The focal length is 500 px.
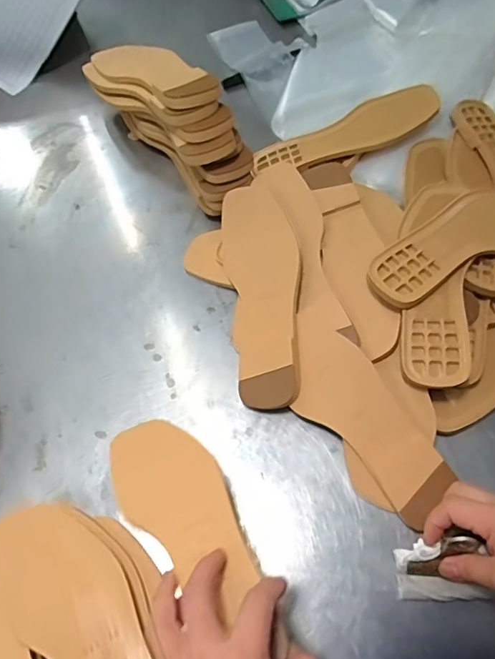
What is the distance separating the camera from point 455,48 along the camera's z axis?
2.153 feet

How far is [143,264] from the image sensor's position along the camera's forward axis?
0.585 metres

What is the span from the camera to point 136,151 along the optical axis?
0.659 m

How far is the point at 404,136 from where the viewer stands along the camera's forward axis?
1.948 feet

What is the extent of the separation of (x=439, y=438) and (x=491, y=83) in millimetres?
469

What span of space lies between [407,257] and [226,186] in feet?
0.709

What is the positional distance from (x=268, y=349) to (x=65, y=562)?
0.254 m

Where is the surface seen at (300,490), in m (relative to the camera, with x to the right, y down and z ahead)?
(0.050, 0.152, 0.476)

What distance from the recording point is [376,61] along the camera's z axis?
0.689 metres

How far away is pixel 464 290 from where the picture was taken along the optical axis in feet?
1.658

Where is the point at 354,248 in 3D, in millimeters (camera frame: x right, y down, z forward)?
(115, -87, 536)

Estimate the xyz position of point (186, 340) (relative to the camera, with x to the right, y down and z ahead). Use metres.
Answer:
(-0.065, 0.012, 0.545)

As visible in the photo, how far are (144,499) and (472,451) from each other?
31.4cm

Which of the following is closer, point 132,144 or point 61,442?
point 61,442

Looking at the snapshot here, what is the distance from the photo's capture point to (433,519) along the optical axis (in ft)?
1.338

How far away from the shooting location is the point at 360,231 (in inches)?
21.31

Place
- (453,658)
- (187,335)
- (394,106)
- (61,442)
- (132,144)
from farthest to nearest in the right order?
(132,144), (394,106), (187,335), (61,442), (453,658)

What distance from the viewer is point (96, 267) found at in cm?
58.4

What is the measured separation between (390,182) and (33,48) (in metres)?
0.517

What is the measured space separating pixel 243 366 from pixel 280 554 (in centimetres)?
17.8

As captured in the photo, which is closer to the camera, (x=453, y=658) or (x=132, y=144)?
(x=453, y=658)

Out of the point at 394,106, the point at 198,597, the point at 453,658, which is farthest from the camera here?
the point at 394,106
